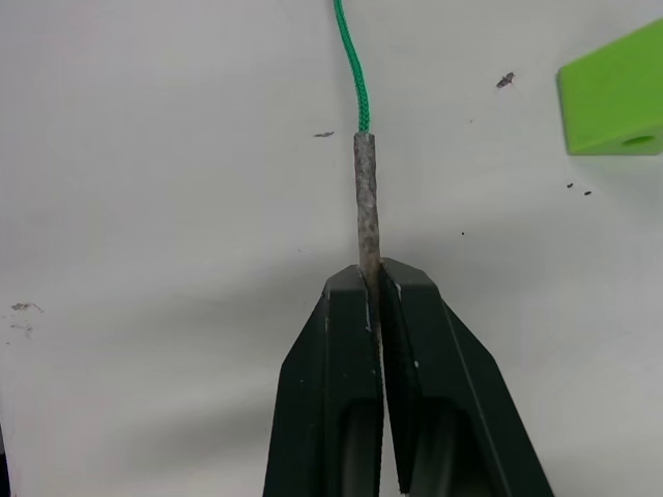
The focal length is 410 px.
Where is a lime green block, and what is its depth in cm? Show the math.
Position in the image: (611, 88)
Edge pixels: (610, 44), (610, 154)
Size in pixels = 154 - 44 = 110 px
Physical size ~ 3.1 cm
Distance = focal length * physical size / size in pixels = 410 * 3.1 / 110 = 11.6 cm
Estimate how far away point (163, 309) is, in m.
0.110
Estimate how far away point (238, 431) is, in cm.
10.4
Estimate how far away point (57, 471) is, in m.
0.100
